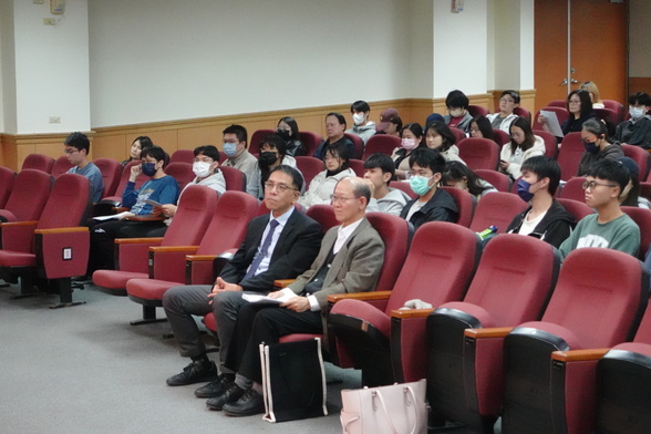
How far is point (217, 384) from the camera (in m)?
7.90
